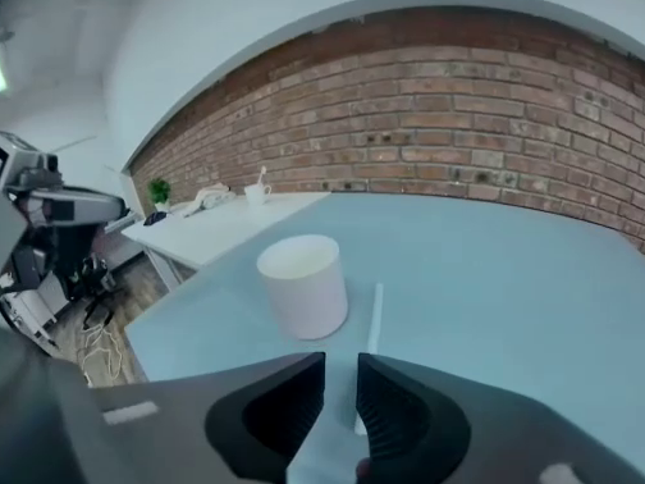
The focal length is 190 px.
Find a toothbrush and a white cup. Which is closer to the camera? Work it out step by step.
Toothbrush: at (374, 333), depth ≈ 19.3 cm
White cup: at (303, 284), depth ≈ 16.1 cm
Depths: 16.1 < 19.3
Closer to the camera: white cup
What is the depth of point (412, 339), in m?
0.180
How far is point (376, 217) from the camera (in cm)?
48.2
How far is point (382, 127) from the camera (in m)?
0.576
